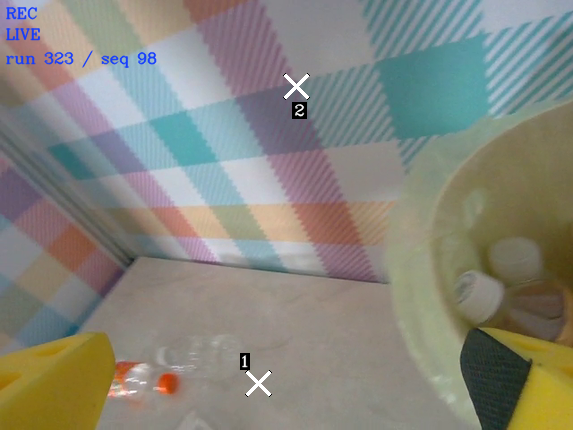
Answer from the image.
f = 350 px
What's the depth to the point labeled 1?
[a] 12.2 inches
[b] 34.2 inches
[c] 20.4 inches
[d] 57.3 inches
[c]
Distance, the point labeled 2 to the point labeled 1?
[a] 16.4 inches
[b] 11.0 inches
[a]
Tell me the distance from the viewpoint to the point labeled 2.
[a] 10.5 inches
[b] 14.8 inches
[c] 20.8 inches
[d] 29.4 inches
[b]
